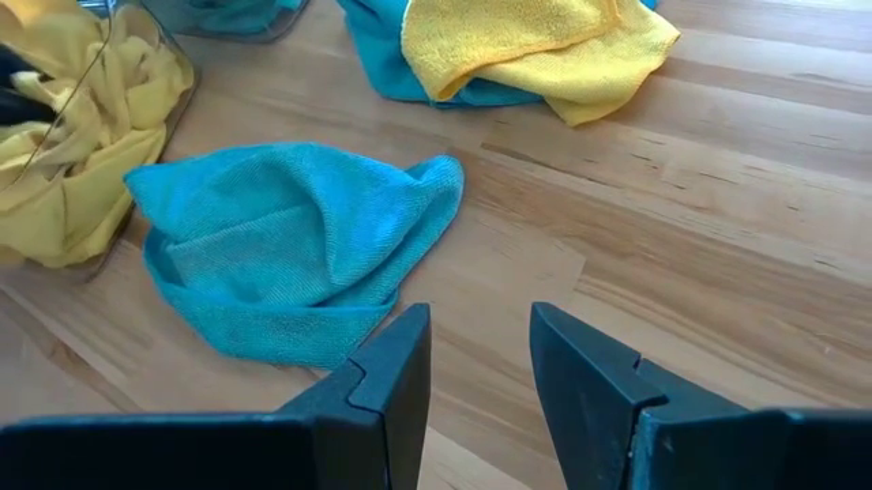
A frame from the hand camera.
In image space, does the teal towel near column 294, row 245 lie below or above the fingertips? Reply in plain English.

The teal towel near column 294, row 245 appears above the fingertips in the 2D image.

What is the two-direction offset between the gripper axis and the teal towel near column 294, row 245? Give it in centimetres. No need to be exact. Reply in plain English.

The gripper should go 11 cm left and 5 cm down.

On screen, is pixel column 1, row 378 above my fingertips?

No.

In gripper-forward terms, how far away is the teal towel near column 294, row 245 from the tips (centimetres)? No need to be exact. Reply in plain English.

About 18 cm.

